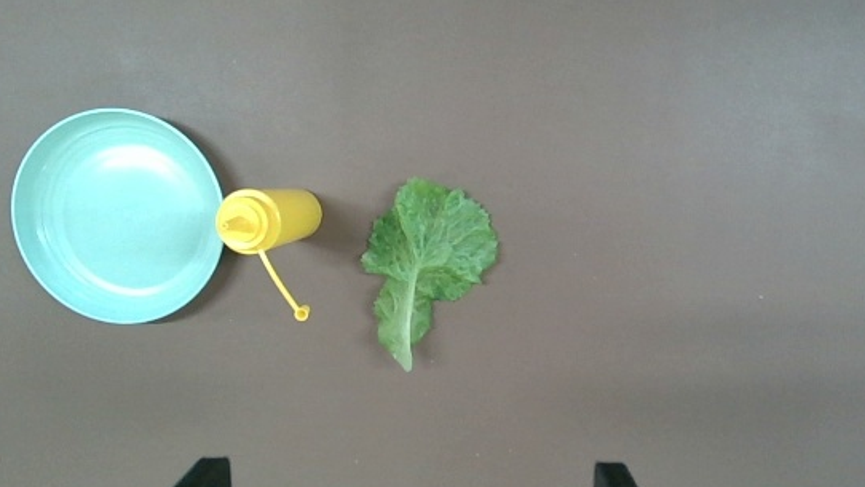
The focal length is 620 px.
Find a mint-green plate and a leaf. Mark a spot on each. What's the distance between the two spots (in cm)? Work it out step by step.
Mint-green plate: pixel (115, 194), depth ≈ 57.9 cm
Leaf: pixel (431, 248), depth ≈ 57.1 cm
Difference in the image plane ≈ 30.3 cm
Depth difference = 57.9 − 57.1 = 0.8 cm
Straight-line distance = √(difference in the image plane² + depth difference²) = √(30.3² + 0.8²) = 30.3 cm
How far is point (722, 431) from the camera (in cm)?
60.6
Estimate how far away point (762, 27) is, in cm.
55.9
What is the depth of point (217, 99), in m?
0.574
